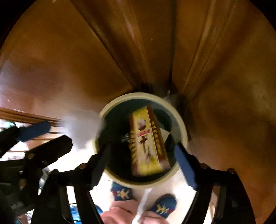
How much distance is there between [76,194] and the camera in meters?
0.04

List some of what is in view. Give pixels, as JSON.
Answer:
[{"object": "wad", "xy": [81, 131]}, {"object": "yellow printed box", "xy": [146, 141]}]
